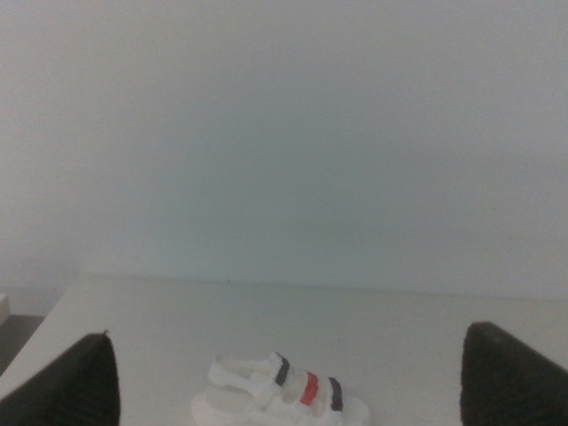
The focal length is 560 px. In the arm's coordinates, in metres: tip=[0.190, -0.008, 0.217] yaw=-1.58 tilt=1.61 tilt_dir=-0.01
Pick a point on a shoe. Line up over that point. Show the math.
Shoe: pixel (282, 400)
Spot straight below the gripper: below the picture
Error right in the picture ≈ 0.020 m
Error up in the picture ≈ 0.238 m
Picture right, in the arm's axes = (cos(yaw), sin(yaw)) = (cos(-1.58), sin(-1.58)) = (-0.009, -1.000)
Picture up, in the arm's axes = (-sin(yaw), cos(yaw)) = (1.000, -0.009)
Move = error right × picture right + error up × picture up = 0.020 × (-0.009, -1.000) + 0.238 × (1.000, -0.009) = (0.238, -0.022) m
Target = tip + move = (0.190, -0.008) + (0.238, -0.022) = (0.428, -0.030) m
Length of the move = √(0.238² + (-0.022)²) = 0.239 m
Already lined up (within 0.02 m)? 0.239 ≥ 0.02, so no
